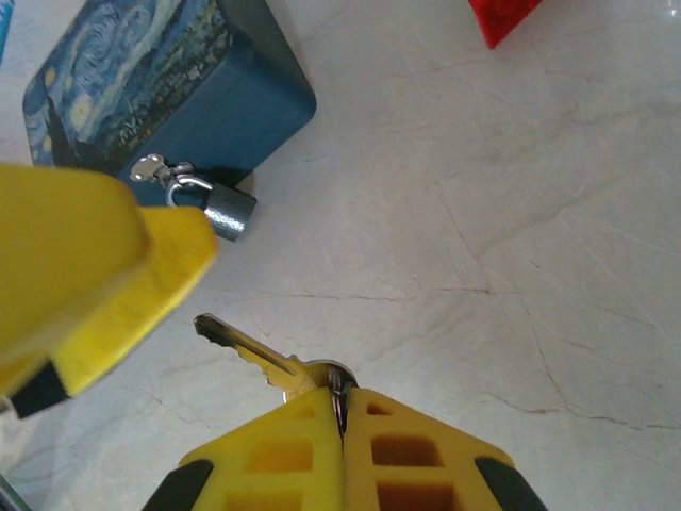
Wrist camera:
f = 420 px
<question>quick q: pixel 185,257 under 4.9 centimetres from the cam? (Y/N)</question>
<answer>N.</answer>
<question>Who's closer to the camera, pixel 566,197 or pixel 223,186?</question>
<answer>Pixel 566,197.</answer>
<question>Find how much deeper pixel 575,30 is than pixel 135,207 in this image. Roughly is fine. Spell it out.</question>
<answer>Ten centimetres.</answer>
